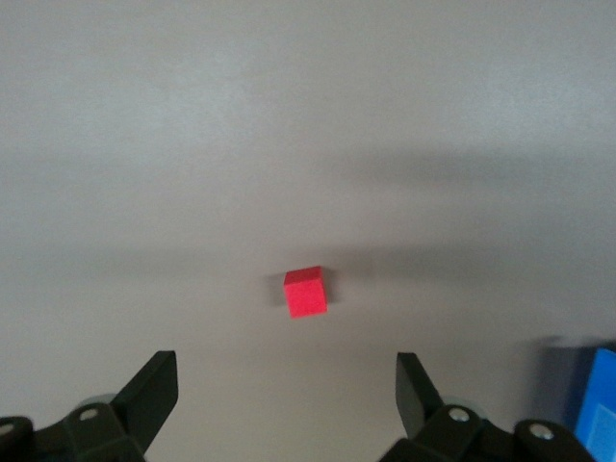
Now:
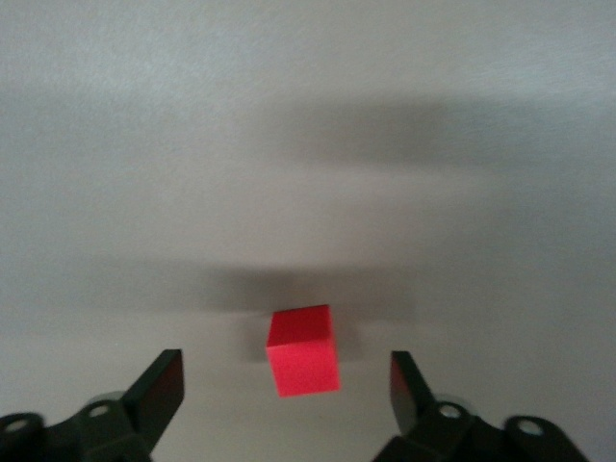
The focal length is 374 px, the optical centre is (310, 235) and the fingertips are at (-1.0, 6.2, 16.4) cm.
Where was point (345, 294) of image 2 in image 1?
[332, 259]
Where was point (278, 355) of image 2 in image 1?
[291, 290]
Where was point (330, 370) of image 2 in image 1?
[324, 299]
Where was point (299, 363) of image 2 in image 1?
[306, 296]
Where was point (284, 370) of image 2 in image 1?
[294, 299]
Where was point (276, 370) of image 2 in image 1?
[289, 299]
